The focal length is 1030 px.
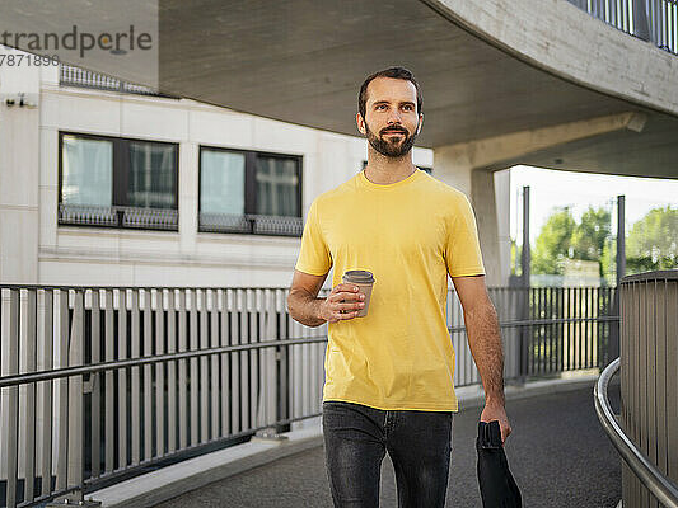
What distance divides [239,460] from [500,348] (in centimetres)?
555

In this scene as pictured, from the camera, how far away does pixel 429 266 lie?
3454mm

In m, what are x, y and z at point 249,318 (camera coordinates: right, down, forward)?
(-0.82, 0.59, 9.46)

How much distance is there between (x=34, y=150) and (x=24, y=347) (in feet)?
71.1

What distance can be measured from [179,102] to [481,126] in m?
15.0

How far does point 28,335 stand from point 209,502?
1.93 m

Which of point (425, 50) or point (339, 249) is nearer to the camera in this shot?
point (339, 249)

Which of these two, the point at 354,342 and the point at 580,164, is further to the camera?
the point at 580,164

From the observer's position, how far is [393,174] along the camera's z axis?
3536 millimetres

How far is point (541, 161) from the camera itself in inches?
710

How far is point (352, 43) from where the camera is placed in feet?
33.6

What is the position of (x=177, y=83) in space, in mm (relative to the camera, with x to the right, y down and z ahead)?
(-1868, -1979, 11924)

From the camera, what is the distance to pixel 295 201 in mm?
30701

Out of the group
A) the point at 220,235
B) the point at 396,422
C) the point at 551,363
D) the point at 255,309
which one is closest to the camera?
the point at 396,422

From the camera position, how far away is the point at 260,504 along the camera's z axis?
24.2 ft

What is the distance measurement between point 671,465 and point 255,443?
5.71 meters

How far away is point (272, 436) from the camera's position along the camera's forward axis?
959cm

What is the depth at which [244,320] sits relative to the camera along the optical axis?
9.32 m

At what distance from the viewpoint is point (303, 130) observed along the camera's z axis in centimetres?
3025

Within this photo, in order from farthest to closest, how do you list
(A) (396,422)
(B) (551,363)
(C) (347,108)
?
(B) (551,363)
(C) (347,108)
(A) (396,422)

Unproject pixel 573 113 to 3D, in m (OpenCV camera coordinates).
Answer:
(3.26, -1.96, 14.33)

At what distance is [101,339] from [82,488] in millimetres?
1268

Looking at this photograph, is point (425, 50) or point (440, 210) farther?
point (425, 50)
